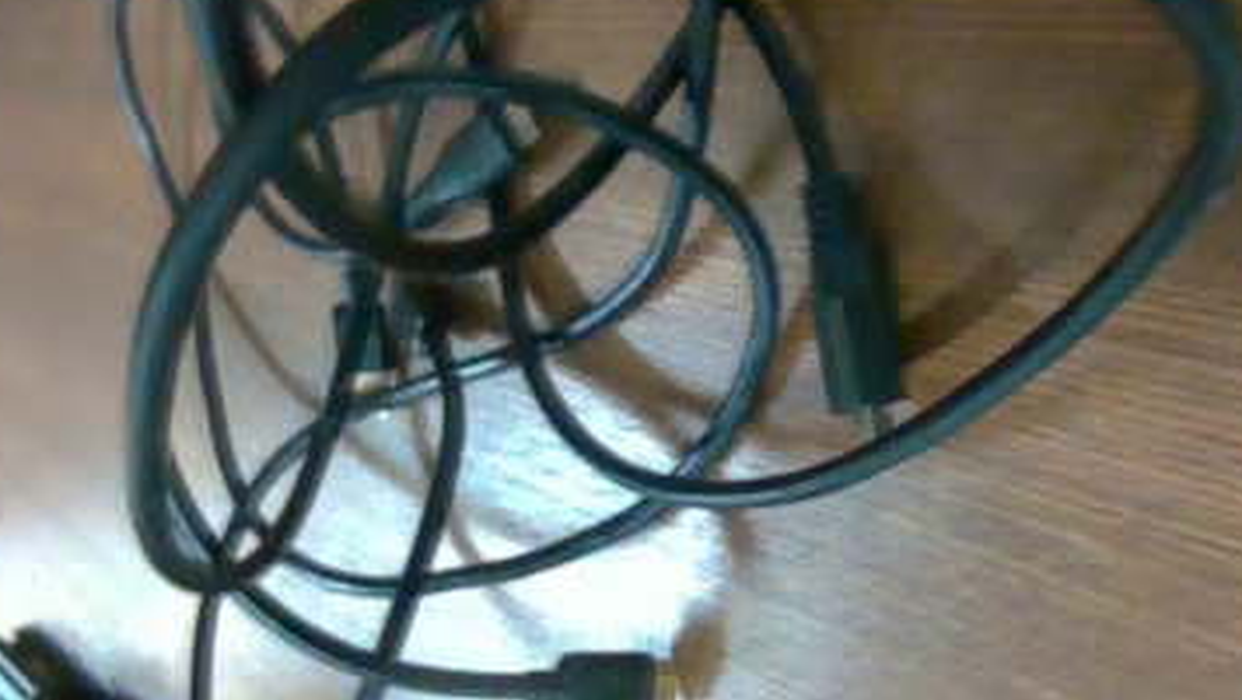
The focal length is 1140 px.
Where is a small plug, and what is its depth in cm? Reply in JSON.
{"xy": [617, 687], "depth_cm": 25.7}
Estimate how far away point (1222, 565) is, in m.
0.174
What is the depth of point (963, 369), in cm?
20.0
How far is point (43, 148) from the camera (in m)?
0.482
